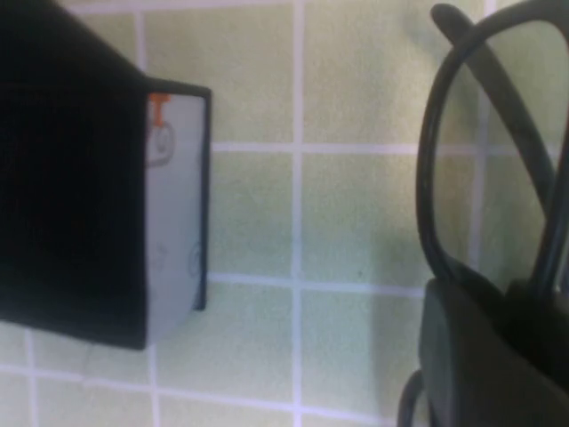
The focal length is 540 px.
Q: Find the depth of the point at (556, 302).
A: Around 104 mm
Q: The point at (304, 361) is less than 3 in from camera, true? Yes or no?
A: No
